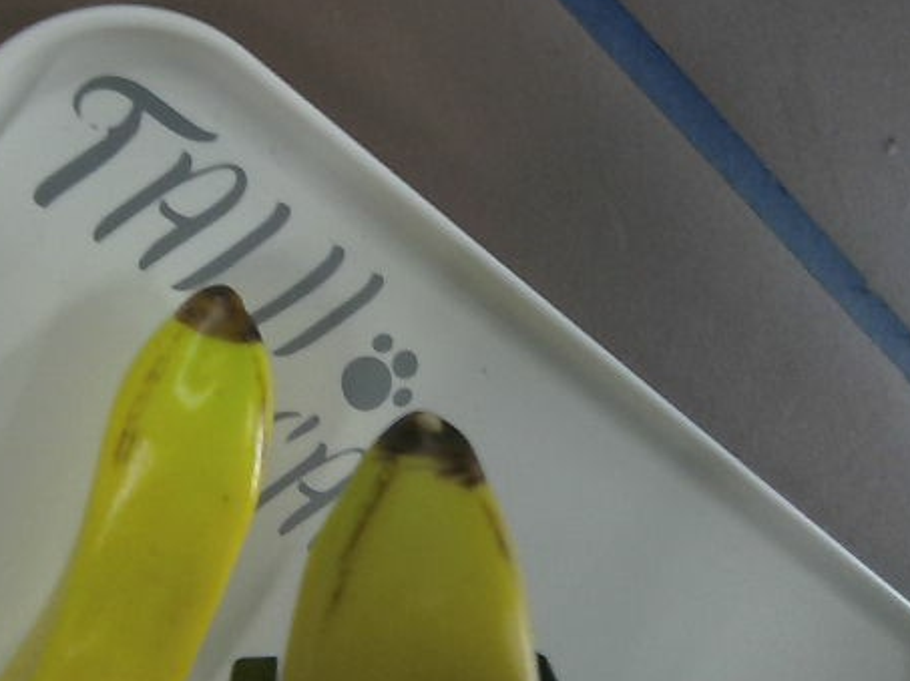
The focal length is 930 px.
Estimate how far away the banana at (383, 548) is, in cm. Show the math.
Real size ≈ 3.1 cm
Edge pixels: (310, 548), (513, 548)
Size in the image = 513 - 310 = 203 px
Distance from the camera = focal length * real size / size in the image = 930 * 3.1 / 203 = 14.2 cm
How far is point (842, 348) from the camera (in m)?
0.262
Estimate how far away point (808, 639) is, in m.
0.297
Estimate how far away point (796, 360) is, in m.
0.258
